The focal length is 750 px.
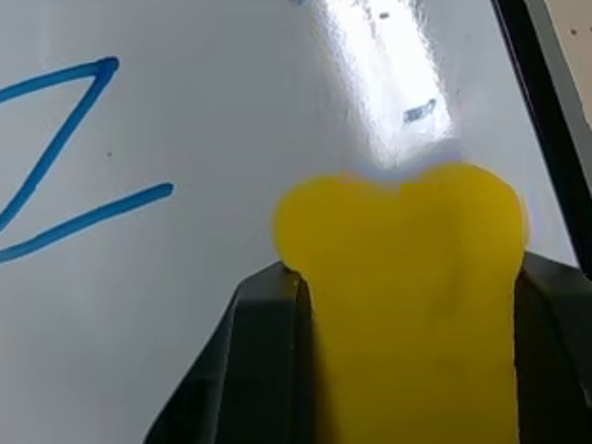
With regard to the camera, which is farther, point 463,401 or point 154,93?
point 154,93

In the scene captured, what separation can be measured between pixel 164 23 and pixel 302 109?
0.026 m

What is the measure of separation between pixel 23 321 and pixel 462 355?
69 mm

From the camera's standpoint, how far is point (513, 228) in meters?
0.086

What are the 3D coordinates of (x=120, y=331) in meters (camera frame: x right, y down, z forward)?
(-0.026, 0.017, 0.115)

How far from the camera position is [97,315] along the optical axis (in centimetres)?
11.6

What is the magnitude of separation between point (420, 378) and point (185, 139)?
54 mm

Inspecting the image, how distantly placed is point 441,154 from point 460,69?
14mm

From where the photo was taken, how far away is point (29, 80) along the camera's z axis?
0.121 meters

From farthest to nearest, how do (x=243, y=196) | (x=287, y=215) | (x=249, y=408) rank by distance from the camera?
(x=243, y=196), (x=287, y=215), (x=249, y=408)

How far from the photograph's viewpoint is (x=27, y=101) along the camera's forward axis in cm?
12.0

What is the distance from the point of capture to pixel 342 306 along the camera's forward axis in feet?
0.286

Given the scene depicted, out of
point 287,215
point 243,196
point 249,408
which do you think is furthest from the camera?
point 243,196

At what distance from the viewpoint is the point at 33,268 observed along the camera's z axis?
11.8 centimetres

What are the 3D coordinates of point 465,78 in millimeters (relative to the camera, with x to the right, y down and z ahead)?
(26, -22, 114)

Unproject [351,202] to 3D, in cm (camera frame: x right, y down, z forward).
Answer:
(0.7, -0.2, 8.9)

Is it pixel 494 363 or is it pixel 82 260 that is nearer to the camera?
pixel 494 363

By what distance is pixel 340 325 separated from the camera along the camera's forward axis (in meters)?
0.087

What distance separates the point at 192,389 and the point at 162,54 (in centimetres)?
6.3

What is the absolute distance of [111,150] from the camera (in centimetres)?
11.8

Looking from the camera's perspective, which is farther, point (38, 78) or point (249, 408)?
point (38, 78)

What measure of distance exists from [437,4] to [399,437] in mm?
67

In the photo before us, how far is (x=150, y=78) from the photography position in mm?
119
